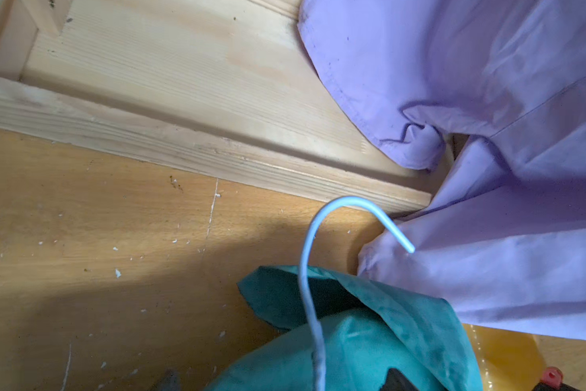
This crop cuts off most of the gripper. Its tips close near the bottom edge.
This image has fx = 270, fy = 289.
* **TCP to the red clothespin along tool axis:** 10.9 centimetres
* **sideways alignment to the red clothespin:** Right: 26.8 centimetres
